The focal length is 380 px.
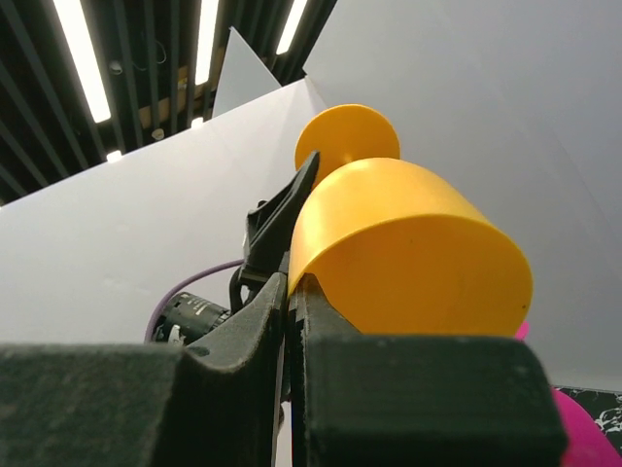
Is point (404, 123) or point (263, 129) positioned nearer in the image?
point (404, 123)

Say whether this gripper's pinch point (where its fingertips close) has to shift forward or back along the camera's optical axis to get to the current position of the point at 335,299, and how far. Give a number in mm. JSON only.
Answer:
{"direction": "forward", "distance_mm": 27}

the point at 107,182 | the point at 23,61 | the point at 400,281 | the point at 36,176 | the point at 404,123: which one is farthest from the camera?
the point at 36,176

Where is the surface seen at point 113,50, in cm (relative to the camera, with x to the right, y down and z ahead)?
(-111.8, -105.2, 212.9)

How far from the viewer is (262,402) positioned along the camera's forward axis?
2.96 inches

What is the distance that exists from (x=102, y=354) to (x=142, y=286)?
79.8 cm

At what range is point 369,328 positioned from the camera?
0.178 meters

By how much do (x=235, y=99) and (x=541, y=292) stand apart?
1.037 meters

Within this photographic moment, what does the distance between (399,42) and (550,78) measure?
298 millimetres

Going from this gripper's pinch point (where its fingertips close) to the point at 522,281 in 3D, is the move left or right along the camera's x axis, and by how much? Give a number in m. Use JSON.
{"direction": "right", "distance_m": 0.084}

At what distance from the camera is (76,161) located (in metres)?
2.763

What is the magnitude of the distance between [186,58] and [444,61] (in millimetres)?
2329

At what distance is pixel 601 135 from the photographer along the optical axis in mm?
563

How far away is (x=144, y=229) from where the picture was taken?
78.5cm

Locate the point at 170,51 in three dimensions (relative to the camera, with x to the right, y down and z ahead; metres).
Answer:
(-0.885, -1.165, 2.376)

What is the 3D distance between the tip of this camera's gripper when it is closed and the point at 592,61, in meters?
0.611

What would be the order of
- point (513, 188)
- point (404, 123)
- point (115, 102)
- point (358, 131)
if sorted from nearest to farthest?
point (358, 131)
point (513, 188)
point (404, 123)
point (115, 102)

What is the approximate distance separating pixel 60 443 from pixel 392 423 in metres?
0.025

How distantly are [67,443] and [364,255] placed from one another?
0.155 metres

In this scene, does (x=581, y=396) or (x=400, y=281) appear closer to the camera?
(x=400, y=281)

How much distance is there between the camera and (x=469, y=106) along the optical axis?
0.706 metres

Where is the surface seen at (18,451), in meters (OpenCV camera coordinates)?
(-0.021, 0.016, 0.028)

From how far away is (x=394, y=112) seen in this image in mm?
851

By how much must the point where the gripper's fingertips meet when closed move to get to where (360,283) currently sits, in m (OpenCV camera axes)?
(0.031, 0.005, 0.030)

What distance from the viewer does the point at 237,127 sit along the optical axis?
903 mm

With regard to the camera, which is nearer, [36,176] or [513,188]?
[513,188]

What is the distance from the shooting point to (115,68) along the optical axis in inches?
88.61
